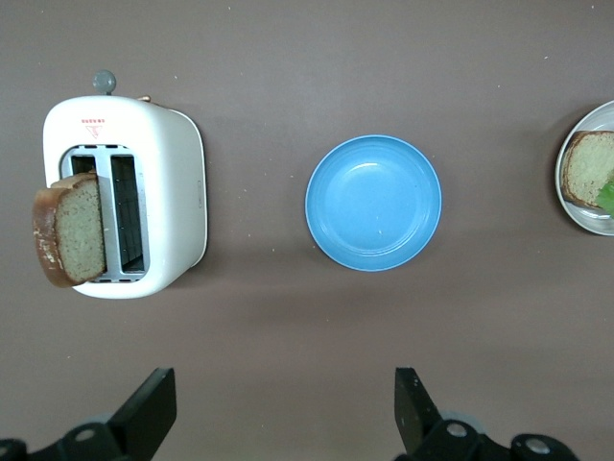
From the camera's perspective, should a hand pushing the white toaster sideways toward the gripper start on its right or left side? Left.
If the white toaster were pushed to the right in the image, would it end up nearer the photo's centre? Yes.
